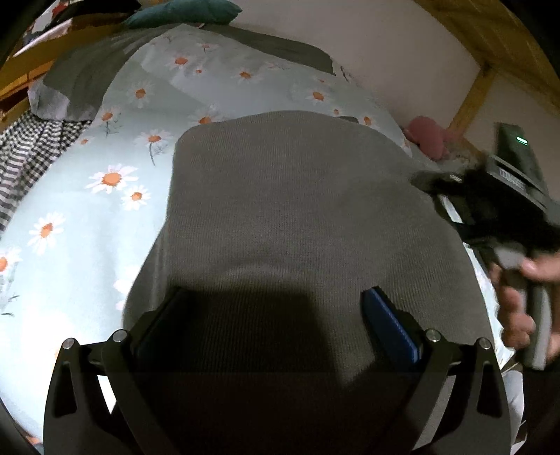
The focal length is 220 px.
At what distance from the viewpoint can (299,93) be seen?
38.6 centimetres

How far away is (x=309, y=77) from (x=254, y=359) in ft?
1.870

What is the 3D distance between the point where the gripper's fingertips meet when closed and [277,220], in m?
0.042

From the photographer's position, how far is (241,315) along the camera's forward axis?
0.096 meters

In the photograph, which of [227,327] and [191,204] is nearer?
[227,327]

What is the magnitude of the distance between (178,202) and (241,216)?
0.046 metres

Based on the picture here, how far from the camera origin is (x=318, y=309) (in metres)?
0.102

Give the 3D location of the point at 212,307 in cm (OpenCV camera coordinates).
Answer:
(-3.2, 3.7, 9.7)

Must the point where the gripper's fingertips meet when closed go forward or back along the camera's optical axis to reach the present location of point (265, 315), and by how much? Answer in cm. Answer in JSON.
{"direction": "back", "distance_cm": 3.4}

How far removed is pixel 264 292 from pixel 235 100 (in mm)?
356

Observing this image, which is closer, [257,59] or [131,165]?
[131,165]

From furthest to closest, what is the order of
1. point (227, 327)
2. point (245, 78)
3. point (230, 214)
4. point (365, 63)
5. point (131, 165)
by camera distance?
point (365, 63) → point (245, 78) → point (131, 165) → point (230, 214) → point (227, 327)

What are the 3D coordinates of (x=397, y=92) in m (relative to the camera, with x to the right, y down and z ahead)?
(0.744, -0.859, 0.940)

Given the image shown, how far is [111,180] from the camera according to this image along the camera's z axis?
0.174m

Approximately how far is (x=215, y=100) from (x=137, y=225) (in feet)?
0.893

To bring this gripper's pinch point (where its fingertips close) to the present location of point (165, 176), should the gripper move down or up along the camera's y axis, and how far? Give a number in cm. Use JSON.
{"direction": "up", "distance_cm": 9.4}

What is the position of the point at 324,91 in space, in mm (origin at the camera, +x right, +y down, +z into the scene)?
(115, -335, 417)

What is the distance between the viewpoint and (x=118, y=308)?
0.364ft

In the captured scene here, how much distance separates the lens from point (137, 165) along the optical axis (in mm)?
198

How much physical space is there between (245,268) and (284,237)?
3.0 cm

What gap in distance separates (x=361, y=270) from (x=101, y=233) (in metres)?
0.202

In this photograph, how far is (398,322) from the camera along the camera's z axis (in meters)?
0.072

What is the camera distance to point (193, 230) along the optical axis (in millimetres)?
122

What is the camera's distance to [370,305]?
0.317 ft

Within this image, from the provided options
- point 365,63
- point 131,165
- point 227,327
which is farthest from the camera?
point 365,63

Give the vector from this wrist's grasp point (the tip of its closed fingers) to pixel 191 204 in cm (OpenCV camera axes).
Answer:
(-5.6, -5.3, 0.1)
